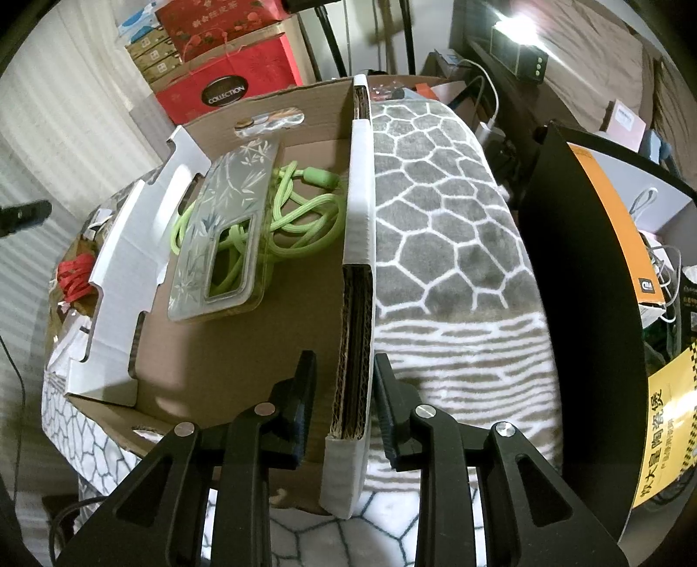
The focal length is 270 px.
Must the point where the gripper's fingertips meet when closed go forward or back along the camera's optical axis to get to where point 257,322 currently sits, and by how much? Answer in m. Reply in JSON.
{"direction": "forward", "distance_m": 0.022}

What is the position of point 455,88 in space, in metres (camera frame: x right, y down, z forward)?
(0.277, -0.497, 0.481)

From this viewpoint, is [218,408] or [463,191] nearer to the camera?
[218,408]

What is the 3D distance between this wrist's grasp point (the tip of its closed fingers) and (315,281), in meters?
0.051

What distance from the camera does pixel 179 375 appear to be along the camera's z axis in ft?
0.477

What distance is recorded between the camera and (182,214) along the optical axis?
20.5 cm

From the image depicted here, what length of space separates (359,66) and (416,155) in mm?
884

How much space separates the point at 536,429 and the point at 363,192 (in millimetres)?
146

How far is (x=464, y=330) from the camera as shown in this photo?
132 millimetres

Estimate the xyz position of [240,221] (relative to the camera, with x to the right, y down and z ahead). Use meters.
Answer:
(-0.062, -0.041, 0.150)

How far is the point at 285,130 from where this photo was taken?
206 mm

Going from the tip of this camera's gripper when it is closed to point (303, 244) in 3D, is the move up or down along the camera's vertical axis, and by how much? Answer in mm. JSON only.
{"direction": "up", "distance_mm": 63}

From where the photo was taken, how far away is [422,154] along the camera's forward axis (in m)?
0.193

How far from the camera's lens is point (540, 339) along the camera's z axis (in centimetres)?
11.9

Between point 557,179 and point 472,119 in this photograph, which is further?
point 472,119

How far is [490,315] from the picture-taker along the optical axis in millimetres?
132

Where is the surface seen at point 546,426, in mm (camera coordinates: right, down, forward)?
(109, 73, 98)

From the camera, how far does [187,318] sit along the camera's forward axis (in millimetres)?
135

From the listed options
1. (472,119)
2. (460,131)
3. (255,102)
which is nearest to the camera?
(255,102)

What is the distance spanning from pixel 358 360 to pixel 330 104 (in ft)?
0.653

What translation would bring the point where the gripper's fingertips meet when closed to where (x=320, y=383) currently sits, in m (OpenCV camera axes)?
(-0.012, 0.011, 0.001)

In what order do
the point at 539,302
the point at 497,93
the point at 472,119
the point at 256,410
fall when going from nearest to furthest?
the point at 256,410, the point at 539,302, the point at 497,93, the point at 472,119

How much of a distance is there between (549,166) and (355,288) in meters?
0.185

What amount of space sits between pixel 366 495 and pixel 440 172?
21.7 cm

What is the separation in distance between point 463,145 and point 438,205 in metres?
0.083

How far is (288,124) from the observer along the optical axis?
0.660 feet
